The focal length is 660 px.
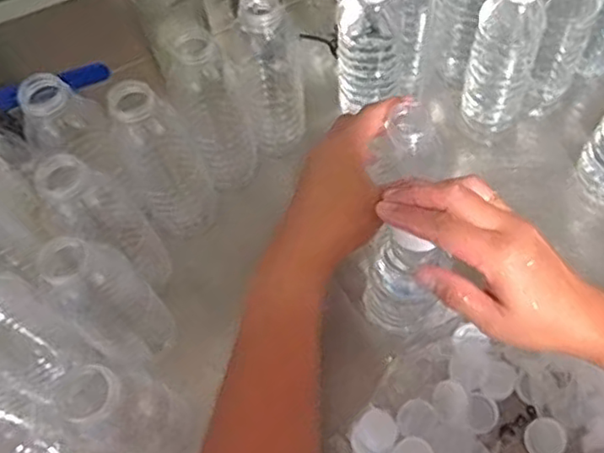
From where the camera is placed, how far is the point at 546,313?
0.376 m

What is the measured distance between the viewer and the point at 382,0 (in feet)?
1.688

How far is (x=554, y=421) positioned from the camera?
49.3 cm

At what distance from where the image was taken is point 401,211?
1.301ft

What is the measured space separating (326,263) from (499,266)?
10.4 centimetres

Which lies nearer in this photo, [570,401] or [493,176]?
[570,401]

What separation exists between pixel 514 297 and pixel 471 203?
0.062 metres

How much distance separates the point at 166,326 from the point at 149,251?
6.3cm

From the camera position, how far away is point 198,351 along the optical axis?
585mm

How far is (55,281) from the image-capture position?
0.422 meters

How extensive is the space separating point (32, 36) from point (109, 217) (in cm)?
38.8

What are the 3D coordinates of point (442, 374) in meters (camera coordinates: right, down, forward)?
(0.114, 0.119, 0.525)

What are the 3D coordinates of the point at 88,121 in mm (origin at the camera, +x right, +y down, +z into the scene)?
(-156, -79, 518)

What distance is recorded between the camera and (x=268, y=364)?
374 millimetres

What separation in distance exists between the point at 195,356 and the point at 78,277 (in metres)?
0.178

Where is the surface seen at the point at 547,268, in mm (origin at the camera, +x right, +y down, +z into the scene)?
(146, 25, 379)

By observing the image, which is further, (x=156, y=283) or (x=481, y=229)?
(x=156, y=283)

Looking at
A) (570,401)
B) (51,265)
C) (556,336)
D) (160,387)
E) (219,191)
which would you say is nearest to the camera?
(556,336)

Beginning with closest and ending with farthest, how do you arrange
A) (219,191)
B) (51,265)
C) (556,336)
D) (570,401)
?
1. (556,336)
2. (51,265)
3. (570,401)
4. (219,191)

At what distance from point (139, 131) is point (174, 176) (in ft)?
0.220

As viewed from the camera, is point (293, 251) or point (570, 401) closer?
point (293, 251)

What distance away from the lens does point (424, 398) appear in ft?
1.741

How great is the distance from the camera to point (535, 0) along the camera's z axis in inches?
19.81
